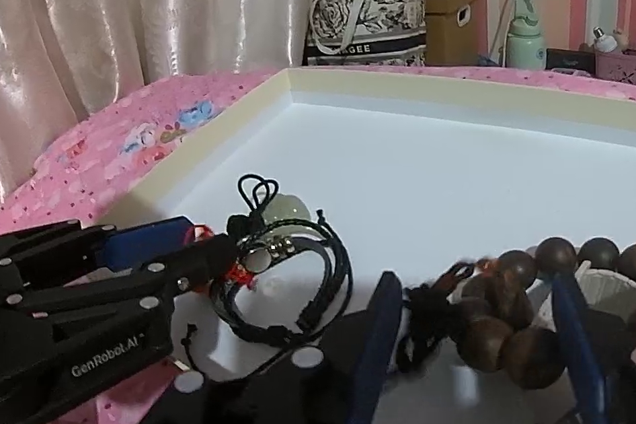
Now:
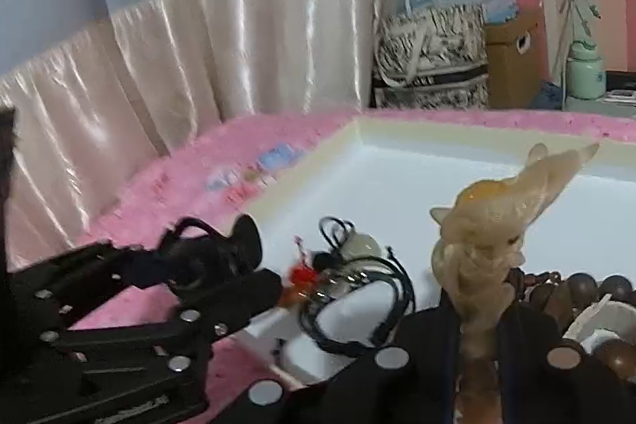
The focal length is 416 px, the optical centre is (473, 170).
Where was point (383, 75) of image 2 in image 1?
[317, 42]
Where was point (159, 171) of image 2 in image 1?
[76, 136]
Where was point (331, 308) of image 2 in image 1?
[249, 286]
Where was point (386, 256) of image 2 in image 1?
[316, 220]
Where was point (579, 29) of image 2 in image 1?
[521, 5]
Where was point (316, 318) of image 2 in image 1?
[232, 298]
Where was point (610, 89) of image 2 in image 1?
[550, 67]
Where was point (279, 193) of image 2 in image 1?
[195, 151]
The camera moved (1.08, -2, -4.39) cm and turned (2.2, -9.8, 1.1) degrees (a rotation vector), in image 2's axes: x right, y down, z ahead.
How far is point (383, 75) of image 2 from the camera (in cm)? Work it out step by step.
Same point in image 1: (317, 42)
Lens distortion: too large to triangulate
Depth ≈ 86.0 cm
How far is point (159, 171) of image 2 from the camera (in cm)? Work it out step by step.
Same point in image 1: (76, 136)
Lens distortion: too large to triangulate
Depth ≈ 44.7 cm
